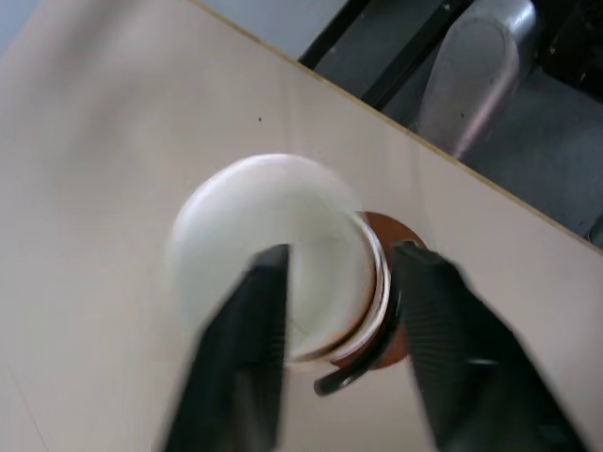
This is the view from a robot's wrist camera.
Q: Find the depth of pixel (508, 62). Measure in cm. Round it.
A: 37
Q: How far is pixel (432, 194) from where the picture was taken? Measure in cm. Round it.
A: 24
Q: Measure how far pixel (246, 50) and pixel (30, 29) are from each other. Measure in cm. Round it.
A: 33
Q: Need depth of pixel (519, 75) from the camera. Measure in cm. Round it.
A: 38
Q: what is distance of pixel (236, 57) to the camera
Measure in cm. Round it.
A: 32
